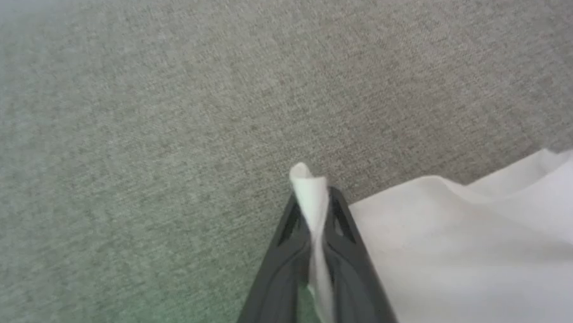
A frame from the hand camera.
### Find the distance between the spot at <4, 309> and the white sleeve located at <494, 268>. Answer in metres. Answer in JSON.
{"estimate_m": 0.155}

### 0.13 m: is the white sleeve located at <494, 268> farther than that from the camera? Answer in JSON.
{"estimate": false}

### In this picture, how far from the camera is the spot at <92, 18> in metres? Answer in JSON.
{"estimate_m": 0.145}

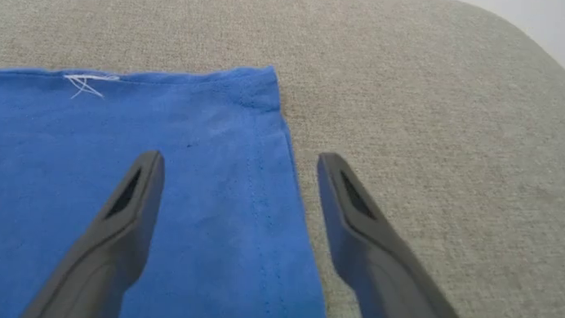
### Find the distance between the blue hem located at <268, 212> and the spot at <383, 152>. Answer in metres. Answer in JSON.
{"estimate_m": 0.068}

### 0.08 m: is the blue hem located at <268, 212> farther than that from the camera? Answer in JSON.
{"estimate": true}

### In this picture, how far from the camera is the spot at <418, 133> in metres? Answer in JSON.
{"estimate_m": 0.209}

